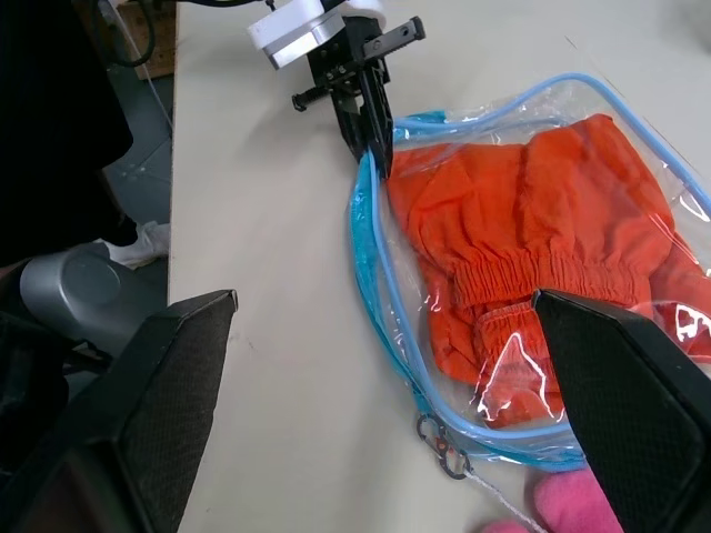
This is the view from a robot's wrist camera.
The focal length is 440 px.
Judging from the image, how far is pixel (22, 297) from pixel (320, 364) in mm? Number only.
309
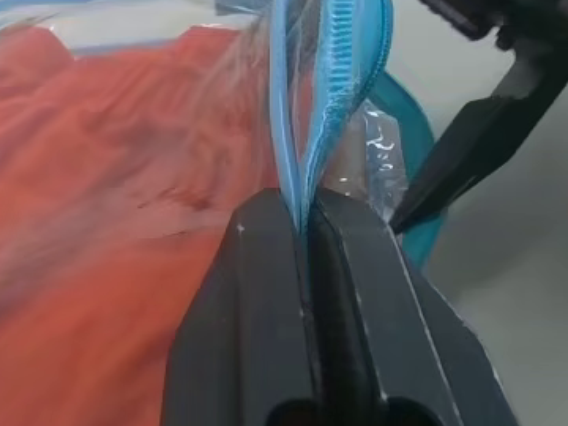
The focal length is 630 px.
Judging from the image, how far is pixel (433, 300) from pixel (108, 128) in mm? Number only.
189
